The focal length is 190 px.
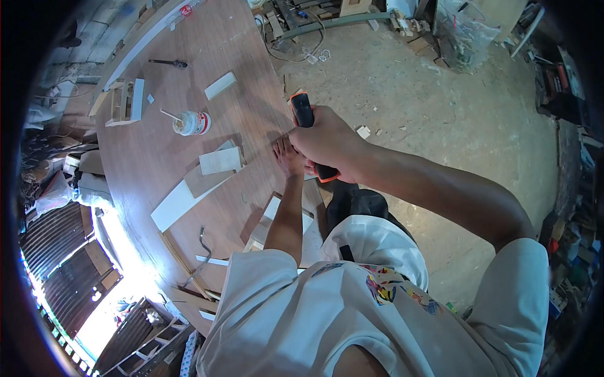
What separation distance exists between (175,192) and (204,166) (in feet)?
0.70

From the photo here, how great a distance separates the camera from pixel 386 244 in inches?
19.33

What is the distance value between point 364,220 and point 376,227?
36 mm

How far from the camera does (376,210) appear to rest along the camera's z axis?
0.53 metres

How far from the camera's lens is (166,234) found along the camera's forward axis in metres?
0.73

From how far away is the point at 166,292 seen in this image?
89.8 cm

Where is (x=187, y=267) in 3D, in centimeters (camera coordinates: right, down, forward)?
(-62.9, 36.4, 78.0)

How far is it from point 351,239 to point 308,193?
0.24 metres

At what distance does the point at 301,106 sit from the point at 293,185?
1.038 ft

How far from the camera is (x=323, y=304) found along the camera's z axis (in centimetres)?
22.1

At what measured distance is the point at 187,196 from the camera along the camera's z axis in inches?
24.85

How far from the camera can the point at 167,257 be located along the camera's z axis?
30.88 inches

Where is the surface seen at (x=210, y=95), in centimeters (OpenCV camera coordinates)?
(-34.6, -33.8, 52.9)

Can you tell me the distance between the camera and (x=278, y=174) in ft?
2.04

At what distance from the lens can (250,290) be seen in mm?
227

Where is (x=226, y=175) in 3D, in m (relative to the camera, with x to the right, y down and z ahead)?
(-0.285, -0.067, 0.596)

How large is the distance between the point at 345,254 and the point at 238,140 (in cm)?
48.3

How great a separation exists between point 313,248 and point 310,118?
545 mm
